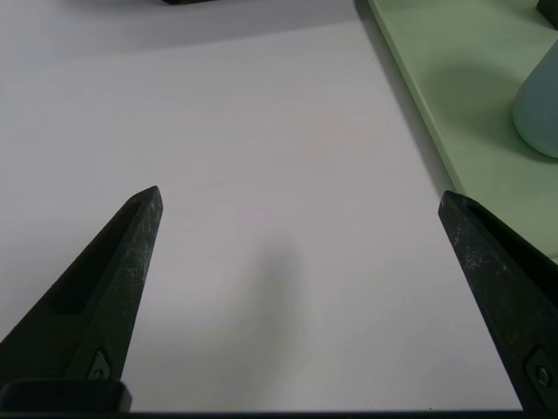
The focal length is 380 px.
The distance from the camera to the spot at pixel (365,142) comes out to twenty-six centimetres.
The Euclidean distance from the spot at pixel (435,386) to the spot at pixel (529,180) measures fifteen centimetres.
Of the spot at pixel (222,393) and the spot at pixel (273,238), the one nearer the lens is the spot at pixel (222,393).
